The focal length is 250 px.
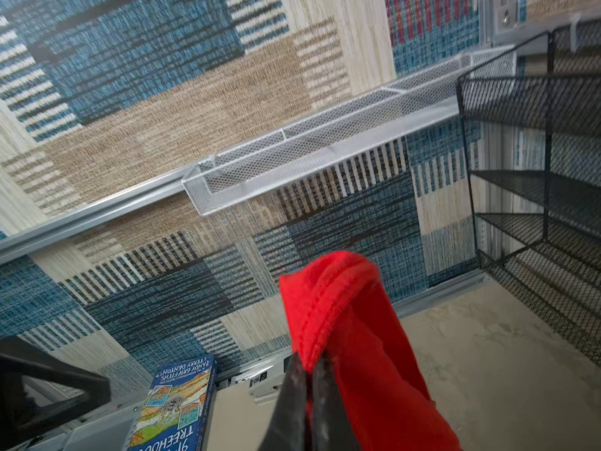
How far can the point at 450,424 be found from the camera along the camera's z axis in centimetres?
34.8

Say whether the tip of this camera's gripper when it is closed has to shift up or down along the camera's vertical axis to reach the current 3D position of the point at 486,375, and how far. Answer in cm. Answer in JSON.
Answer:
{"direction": "down", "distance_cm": 16.2}

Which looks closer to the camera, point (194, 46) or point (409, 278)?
point (194, 46)

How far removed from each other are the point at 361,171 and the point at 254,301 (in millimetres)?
336

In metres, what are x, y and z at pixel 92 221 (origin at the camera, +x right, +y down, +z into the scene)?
(-0.324, -0.007, 0.406)

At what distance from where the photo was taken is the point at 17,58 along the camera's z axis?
1.093 ft

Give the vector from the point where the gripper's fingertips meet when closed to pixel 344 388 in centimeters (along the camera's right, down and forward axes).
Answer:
(1.5, 0.8, 0.1)

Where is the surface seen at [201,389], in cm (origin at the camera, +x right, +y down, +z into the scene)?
(-20.0, 31.0, 52.2)

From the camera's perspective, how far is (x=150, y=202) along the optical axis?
401 mm

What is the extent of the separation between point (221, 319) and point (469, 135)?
23.65 inches

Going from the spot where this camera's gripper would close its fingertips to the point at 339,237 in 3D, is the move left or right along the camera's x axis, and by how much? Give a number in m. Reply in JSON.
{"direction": "right", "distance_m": 0.076}

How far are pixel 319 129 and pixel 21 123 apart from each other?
1.370 ft

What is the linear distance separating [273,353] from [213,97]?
517mm

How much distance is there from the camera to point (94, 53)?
13.39 inches

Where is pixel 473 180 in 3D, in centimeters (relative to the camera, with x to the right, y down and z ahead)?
(34.1, -8.3, 48.7)

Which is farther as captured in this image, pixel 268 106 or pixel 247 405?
pixel 247 405

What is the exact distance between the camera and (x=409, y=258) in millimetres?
550

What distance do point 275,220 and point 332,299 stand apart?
0.393m

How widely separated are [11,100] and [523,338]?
814 mm

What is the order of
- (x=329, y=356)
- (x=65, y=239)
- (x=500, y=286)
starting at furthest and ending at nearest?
(x=500, y=286) → (x=65, y=239) → (x=329, y=356)

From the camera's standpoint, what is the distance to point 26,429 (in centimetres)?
17.3

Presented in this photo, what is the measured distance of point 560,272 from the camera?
1.247 ft

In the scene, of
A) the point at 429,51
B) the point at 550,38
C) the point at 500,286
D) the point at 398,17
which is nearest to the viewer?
the point at 550,38

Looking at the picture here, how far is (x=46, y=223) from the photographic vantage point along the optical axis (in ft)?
1.328

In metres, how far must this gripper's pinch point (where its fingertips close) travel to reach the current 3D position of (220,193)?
0.321

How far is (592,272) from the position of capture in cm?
35.6

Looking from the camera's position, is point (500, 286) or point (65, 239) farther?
point (500, 286)
